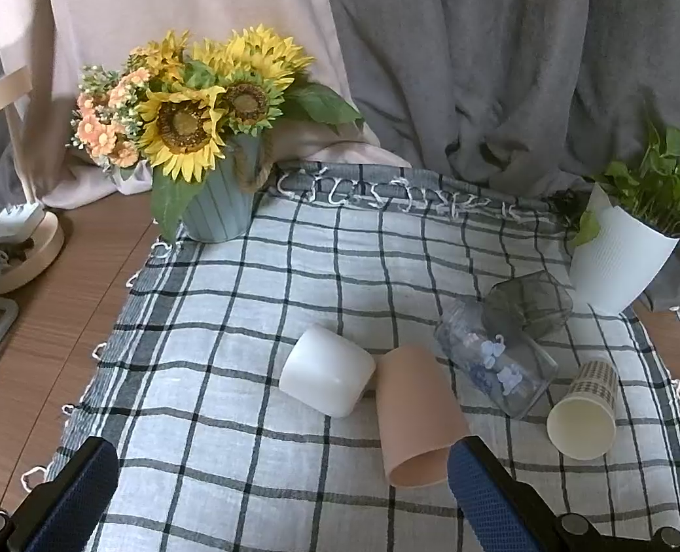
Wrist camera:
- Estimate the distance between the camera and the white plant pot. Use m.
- 0.421 m.
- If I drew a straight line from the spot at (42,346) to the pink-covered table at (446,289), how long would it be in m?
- Not visible.
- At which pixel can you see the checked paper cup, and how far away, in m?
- (584,415), 0.303 m
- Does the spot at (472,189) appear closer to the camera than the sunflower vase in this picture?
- No.
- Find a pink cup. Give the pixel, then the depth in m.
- (415,424), 0.273 m
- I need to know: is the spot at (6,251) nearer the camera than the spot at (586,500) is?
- No.
